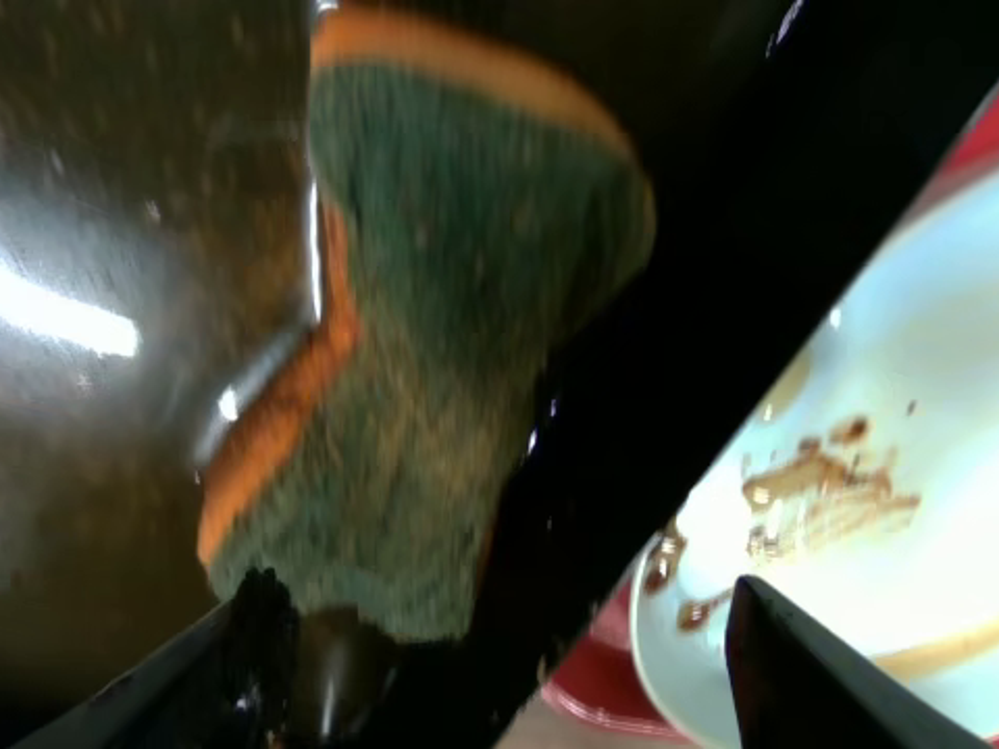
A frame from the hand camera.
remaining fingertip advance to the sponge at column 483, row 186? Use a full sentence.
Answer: The approach-axis offset between the TCP and the sponge at column 483, row 186 is 0.011 meters.
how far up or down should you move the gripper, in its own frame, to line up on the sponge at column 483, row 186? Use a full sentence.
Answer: The up/down offset of the sponge at column 483, row 186 from the tool axis, in the tool frame, is 0.057 meters up.
